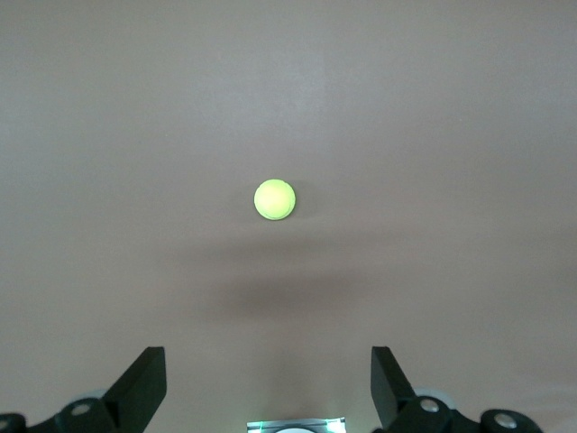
Q1. How far away from the viewer does the tennis ball at (276, 199) sit?
A1. Looking through the camera, the tennis ball at (276, 199) is about 54.3 cm away.

Q2. What is the distance between the camera and the spot at (66, 130)?
A2. The picture puts the spot at (66, 130) at a depth of 57.3 cm.

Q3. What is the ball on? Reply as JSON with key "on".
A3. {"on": "plain grey surface"}

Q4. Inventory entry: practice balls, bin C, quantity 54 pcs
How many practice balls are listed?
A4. 54 pcs

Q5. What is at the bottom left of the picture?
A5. a black gripper finger

Q6. At what distance from the camera does the spot at (465, 91) appear?
A6. Along the camera's viewing axis, the spot at (465, 91) is 56.4 cm out.

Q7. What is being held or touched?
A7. Nothing is being held or touched.

Q8. Figure out the depth difference between the spot at (270, 356) and the closer spot at (437, 87)
A8. From the viewpoint, the spot at (270, 356) is farther than the spot at (437, 87) by approximately 8.6 cm.

